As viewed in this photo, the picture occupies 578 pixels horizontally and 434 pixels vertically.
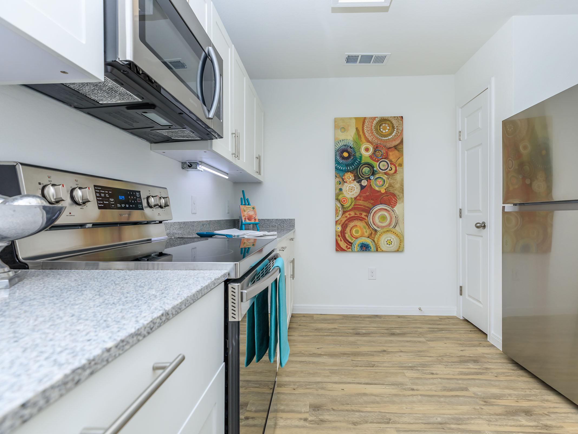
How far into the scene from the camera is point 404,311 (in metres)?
3.06

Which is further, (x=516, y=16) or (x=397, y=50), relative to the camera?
(x=397, y=50)

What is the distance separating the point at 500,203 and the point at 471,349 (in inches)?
43.2

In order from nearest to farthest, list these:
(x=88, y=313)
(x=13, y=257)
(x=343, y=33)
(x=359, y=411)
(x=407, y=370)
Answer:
(x=88, y=313) → (x=13, y=257) → (x=359, y=411) → (x=407, y=370) → (x=343, y=33)

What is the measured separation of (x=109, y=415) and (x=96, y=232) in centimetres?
95

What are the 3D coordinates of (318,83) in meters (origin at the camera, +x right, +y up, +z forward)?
(0.31, 1.36, 3.18)

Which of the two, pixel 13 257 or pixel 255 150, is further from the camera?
pixel 255 150

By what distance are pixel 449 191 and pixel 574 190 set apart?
1588 mm

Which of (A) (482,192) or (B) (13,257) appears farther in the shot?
(A) (482,192)

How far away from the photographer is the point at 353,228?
3.11 metres

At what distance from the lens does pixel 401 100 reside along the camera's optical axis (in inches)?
122

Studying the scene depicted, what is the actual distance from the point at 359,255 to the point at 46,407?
9.84ft

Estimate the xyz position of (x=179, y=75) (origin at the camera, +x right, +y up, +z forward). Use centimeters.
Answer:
(-39, 51, 113)

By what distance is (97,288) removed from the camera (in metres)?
0.66

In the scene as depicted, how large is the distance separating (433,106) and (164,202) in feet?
8.93

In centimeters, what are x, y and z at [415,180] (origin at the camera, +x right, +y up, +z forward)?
(128, 37, 307)

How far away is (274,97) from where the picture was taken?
3.23m

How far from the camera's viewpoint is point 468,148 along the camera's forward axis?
2761 millimetres

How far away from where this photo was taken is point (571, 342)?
149 centimetres

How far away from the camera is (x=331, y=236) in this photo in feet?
10.4

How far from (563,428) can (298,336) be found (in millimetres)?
1663

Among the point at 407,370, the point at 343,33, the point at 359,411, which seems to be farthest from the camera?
the point at 343,33

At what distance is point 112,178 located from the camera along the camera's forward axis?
4.45ft
